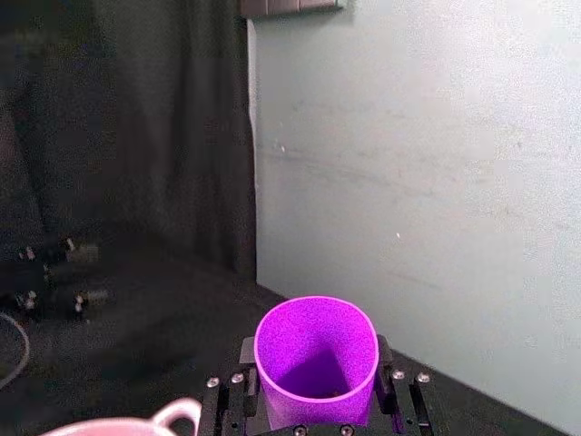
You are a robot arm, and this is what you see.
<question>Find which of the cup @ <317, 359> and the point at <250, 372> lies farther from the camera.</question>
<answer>That's the cup @ <317, 359>.</answer>
